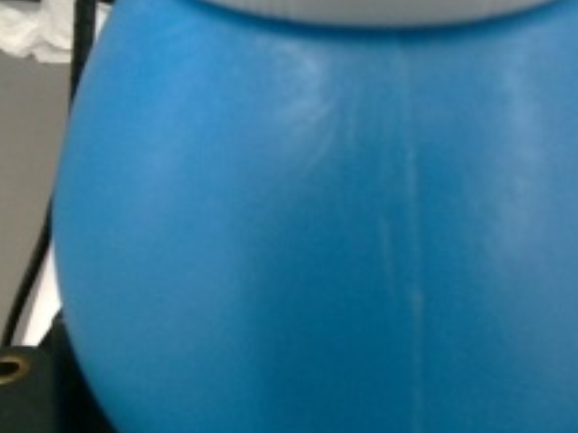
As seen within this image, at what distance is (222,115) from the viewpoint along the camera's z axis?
0.176ft

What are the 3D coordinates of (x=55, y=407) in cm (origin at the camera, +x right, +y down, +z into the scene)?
(-2.9, 2.4, 7.2)

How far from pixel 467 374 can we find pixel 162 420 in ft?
0.10

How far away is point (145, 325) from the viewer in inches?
2.34

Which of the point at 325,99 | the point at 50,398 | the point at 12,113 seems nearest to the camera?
the point at 325,99

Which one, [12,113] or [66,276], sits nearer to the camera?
[66,276]

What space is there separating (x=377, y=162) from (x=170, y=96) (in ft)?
0.07

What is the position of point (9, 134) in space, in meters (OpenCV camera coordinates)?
(-0.740, -0.216, 1.538)

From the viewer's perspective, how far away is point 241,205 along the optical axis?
2.11 inches

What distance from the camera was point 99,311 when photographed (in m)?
0.06

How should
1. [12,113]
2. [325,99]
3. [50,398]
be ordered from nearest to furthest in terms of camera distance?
1. [325,99]
2. [50,398]
3. [12,113]

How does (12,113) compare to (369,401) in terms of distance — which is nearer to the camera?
(369,401)

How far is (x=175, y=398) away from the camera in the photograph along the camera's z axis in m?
0.06

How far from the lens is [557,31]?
0.174 ft

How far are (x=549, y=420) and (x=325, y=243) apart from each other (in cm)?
2.8

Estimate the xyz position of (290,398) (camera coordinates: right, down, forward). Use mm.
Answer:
(0, 18, 57)

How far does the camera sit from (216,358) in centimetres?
5.7

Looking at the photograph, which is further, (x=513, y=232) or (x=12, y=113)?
(x=12, y=113)

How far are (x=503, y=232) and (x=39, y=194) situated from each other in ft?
4.81

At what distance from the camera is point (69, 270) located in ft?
0.22

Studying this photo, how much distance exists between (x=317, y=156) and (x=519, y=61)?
0.75 inches

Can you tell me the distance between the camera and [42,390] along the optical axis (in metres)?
0.07
